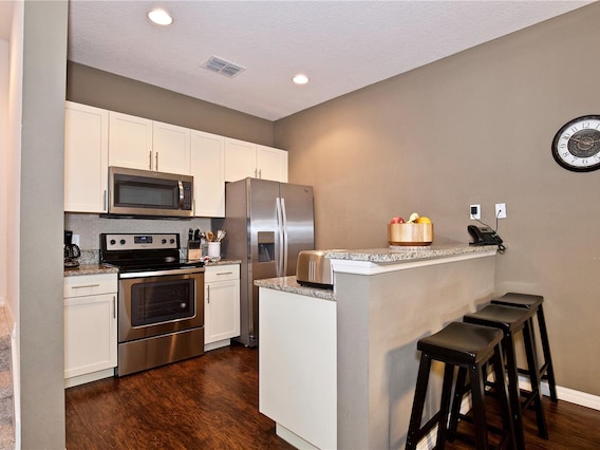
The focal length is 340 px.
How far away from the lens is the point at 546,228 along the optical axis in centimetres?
248

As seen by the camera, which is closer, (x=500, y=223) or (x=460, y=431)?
(x=460, y=431)

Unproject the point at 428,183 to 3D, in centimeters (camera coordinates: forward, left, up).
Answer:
(315, -120, 39)

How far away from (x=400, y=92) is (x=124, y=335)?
338cm

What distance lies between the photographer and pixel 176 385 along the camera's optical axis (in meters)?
2.70

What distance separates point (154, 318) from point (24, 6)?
2345 mm

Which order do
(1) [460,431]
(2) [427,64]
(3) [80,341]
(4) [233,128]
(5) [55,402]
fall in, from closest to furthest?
1. (5) [55,402]
2. (1) [460,431]
3. (3) [80,341]
4. (2) [427,64]
5. (4) [233,128]

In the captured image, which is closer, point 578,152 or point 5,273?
point 578,152

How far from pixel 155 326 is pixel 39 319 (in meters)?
1.44

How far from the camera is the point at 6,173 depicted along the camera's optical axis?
2878 millimetres

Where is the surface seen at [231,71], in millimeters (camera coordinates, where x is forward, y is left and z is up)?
(3325, 661, 1496)

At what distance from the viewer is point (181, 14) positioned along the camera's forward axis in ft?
8.06

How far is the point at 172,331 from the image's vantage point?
10.3 feet

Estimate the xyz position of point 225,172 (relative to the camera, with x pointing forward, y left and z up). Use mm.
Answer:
(3905, 848, 598)

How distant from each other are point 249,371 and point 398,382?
64.5 inches

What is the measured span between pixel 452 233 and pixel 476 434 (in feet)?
6.19

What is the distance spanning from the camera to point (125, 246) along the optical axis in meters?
3.38

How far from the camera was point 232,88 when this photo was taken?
3723 millimetres

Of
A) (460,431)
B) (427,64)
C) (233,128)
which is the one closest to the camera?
(460,431)

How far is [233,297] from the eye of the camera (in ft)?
11.9

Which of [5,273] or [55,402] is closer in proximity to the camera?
[55,402]

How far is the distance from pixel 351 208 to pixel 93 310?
2.63 meters

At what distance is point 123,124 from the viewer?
3.18 metres
